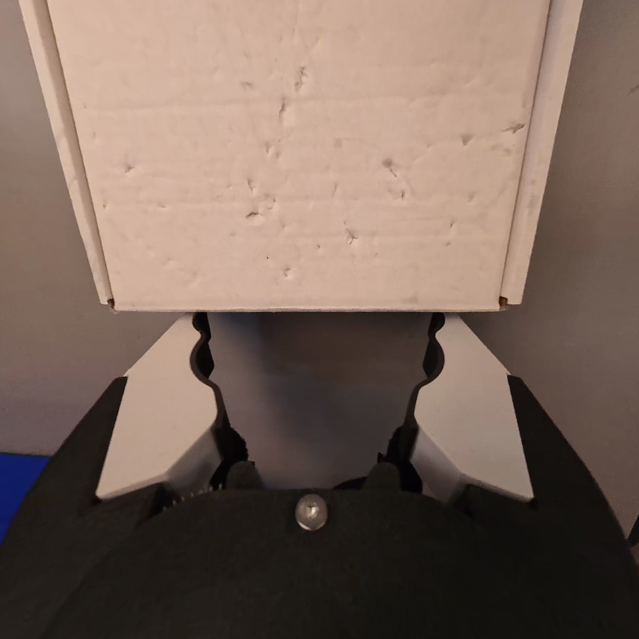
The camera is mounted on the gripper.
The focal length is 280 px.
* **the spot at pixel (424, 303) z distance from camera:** 99 mm
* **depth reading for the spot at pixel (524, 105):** 80 mm
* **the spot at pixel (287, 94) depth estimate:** 83 mm
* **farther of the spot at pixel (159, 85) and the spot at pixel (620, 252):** the spot at pixel (620, 252)
